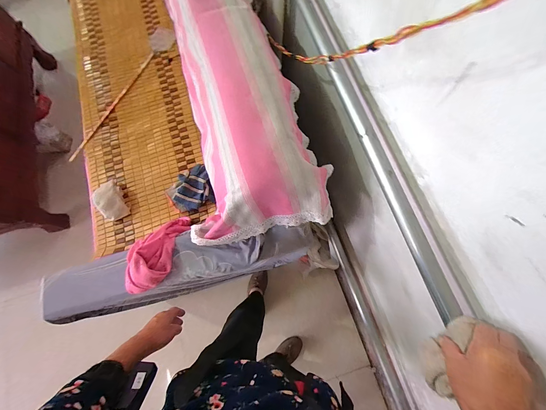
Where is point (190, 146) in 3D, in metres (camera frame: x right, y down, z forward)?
(-0.327, -0.231, 0.941)

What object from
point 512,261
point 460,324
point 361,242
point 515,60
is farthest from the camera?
point 361,242

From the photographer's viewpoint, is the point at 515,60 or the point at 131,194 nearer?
the point at 515,60

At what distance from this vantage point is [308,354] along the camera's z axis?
3.593 feet

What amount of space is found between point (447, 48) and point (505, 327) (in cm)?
39.5

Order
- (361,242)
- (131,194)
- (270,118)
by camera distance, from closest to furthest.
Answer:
1. (270,118)
2. (361,242)
3. (131,194)

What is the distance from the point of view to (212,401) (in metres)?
0.267

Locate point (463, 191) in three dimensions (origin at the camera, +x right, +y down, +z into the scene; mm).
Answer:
(277, -19, 343)

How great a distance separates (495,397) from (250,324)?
2.171 feet

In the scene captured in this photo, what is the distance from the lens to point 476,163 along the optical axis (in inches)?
12.17

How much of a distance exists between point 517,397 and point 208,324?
105.6 cm

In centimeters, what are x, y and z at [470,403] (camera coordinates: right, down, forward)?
(23.6, 23.7, 28.4)

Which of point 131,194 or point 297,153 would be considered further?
point 131,194

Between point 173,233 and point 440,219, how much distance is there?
0.649 metres

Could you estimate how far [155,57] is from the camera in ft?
3.616

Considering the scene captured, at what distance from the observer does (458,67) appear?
290mm

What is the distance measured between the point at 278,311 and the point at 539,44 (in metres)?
1.168

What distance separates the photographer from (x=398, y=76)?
15.52 inches

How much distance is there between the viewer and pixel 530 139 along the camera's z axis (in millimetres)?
239

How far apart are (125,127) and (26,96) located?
85.0 centimetres

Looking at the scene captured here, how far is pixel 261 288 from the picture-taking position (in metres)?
1.167

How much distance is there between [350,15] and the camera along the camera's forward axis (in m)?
0.470
